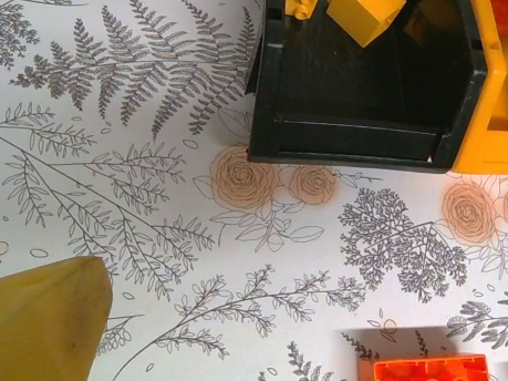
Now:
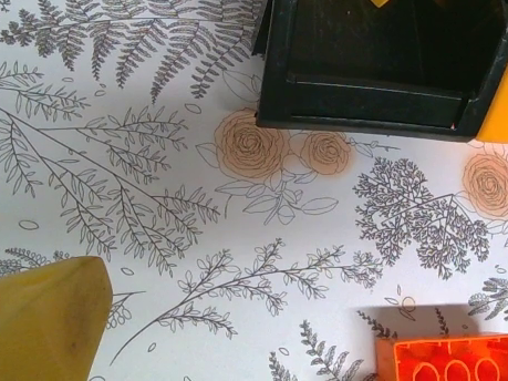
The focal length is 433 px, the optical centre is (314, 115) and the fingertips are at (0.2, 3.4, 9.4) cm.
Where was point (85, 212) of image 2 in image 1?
[91, 241]
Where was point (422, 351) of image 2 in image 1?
[401, 370]
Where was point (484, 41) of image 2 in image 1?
[457, 81]
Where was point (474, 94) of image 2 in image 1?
[447, 130]
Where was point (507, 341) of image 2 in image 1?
[481, 361]
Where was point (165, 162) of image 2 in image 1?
[164, 194]
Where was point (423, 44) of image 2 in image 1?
[404, 81]
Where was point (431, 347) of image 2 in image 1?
[409, 366]
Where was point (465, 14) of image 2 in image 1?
[440, 56]
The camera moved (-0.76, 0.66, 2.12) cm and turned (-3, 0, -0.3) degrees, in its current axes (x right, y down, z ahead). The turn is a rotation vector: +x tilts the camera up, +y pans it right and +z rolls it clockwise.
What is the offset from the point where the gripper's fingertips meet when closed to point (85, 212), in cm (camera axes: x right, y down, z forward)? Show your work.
Match in image 1: (91, 241)
Lens distortion: small
Corrected for the turn = (91, 241) rotated by (3, 0, 0.3) degrees = (93, 216)
Shift in x = 93 − 85 = 8 px, too small to triangulate
Depth ≈ 19.6 cm
Right of the camera = (x − centre x) × depth ÷ focal length = (85 − 314) × 19.6 ÷ 433 = -10.4 cm
Down from the camera = (y − centre y) × depth ÷ focal length = (212 − 115) × 19.6 ÷ 433 = 4.4 cm
Offset = (right, down, depth) − fingertips = (-10.4, 4.4, 19.6) − (0.2, 3.4, 9.4) = (-10.6, 1.0, 10.2) cm
Between the fingers? no
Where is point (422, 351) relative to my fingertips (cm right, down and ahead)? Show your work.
Match in image 1: (401, 370)
Lens distortion: small
Corrected for the turn = (401, 370) rotated by (3, 0, 0.3) degrees = (397, 341)
Shift in x = 397 − 422 = -25 px
Pixels from centre = 397 − 314 = 83 px
Depth = (focal length × move right − pixels from centre × move ahead) ÷ shift = (433 × (-0.76) − 83 × 2.12) ÷ (-25) = (-329.08 − 175.96) ÷ (-25) = -505.04 ÷ (-25) = 20.2 cm
Right of the camera = (x − centre x) × depth ÷ focal length = (422 − 314) × 20.2 ÷ 433 = 5.0 cm
Down from the camera = (y − centre y) × depth ÷ focal length = (351 − 115) × 20.2 ÷ 433 = 11.0 cm
Offset = (right, down, depth) − fingertips = (5.0, 11.0, 20.2) − (0.2, 3.4, 9.4) = (4.8, 7.6, 10.8) cm
Between the fingers? no
